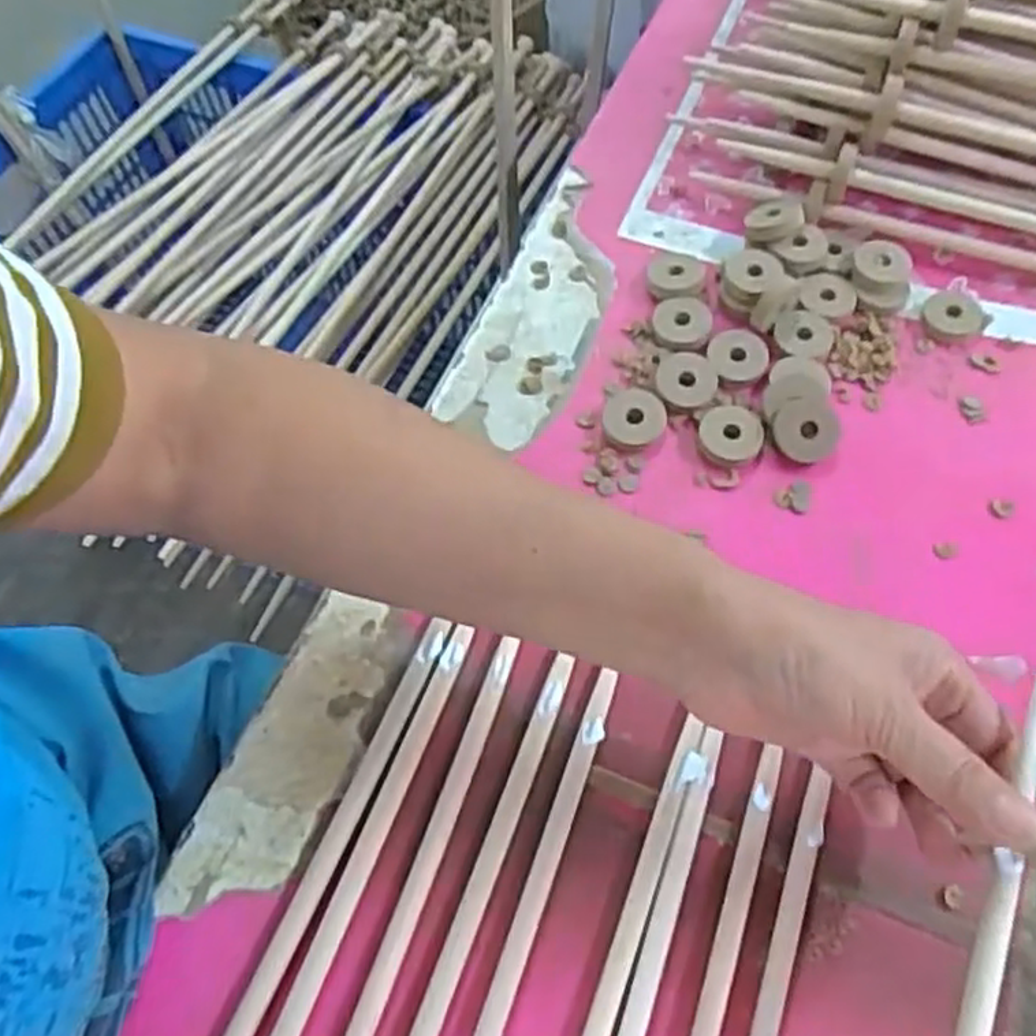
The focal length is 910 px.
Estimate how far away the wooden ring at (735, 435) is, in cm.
50.6
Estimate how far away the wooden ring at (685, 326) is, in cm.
54.1
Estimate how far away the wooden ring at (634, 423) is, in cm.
50.8
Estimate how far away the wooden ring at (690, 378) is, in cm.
52.1
